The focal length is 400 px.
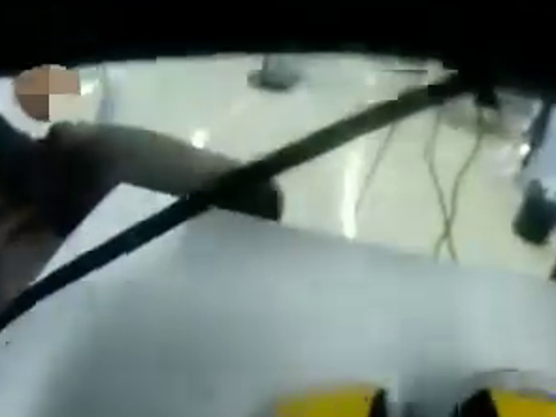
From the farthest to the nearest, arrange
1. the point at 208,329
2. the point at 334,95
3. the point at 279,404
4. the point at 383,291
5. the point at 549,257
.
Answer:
1. the point at 334,95
2. the point at 549,257
3. the point at 383,291
4. the point at 208,329
5. the point at 279,404

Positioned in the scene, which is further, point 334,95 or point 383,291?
point 334,95

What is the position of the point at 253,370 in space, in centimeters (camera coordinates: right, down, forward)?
(-1.1, 5.0, 12.1)

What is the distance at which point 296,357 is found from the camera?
0.128m

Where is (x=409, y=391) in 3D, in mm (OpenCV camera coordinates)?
(40, 62, 119)

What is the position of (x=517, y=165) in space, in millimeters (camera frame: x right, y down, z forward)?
(1616, -309, 2380)

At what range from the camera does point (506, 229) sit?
6.097 ft

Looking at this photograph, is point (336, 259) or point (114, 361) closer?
point (114, 361)

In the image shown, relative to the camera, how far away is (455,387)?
0.396 ft

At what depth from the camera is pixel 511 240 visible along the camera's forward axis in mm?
1773

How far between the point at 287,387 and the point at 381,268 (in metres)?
0.079

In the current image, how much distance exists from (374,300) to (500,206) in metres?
2.249

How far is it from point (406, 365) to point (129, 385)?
9.4cm

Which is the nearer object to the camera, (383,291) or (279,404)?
(279,404)

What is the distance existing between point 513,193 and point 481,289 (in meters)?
2.438

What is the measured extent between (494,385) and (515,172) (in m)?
2.715

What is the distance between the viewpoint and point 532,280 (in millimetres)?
182

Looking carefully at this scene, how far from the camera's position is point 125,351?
119mm

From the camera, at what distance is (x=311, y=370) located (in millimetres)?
124

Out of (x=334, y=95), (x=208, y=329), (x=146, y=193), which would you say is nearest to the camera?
(x=208, y=329)

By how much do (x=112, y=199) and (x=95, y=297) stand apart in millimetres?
65

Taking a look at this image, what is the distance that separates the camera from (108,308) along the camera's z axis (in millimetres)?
132

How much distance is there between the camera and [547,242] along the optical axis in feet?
5.853
